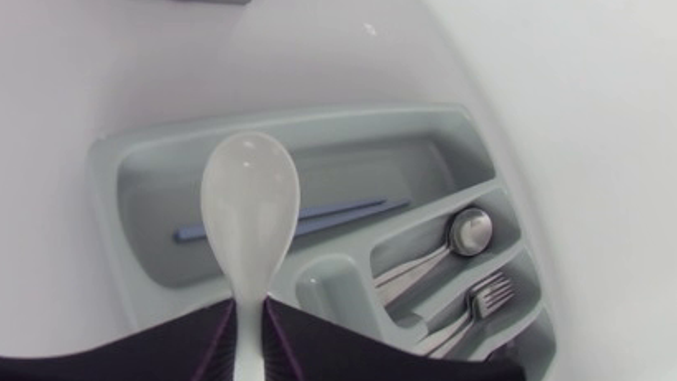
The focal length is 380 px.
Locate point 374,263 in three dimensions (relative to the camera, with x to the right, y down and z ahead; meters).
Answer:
(0.027, 0.052, 0.268)

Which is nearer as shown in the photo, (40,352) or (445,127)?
(40,352)

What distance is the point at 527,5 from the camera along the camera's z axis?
0.54 meters

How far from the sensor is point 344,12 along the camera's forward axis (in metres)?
0.44

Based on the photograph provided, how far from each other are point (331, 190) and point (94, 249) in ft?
0.56

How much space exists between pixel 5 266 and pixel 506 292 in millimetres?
407

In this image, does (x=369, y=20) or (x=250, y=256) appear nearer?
(x=250, y=256)

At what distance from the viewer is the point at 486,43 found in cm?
61.8

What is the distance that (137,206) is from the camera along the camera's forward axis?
0.592 ft

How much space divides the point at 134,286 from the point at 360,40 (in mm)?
381

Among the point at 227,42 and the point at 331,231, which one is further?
the point at 227,42

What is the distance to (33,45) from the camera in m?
0.17

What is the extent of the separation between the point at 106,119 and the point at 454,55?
61.0cm

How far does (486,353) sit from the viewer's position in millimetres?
291

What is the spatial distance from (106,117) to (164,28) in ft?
0.33

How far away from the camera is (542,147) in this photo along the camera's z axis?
0.57 m

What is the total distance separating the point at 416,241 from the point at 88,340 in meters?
0.25

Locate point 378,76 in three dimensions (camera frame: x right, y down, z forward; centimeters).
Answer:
(4.9, -12.7, 40.9)

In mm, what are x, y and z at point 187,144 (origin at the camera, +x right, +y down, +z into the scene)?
(-76, -24, 179)

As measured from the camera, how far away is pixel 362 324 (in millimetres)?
201

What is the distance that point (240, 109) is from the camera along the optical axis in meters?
0.26

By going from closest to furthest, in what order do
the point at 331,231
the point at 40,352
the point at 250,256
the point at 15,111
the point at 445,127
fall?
the point at 250,256 < the point at 40,352 < the point at 15,111 < the point at 331,231 < the point at 445,127

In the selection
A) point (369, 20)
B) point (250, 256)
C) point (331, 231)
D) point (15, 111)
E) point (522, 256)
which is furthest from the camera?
point (369, 20)
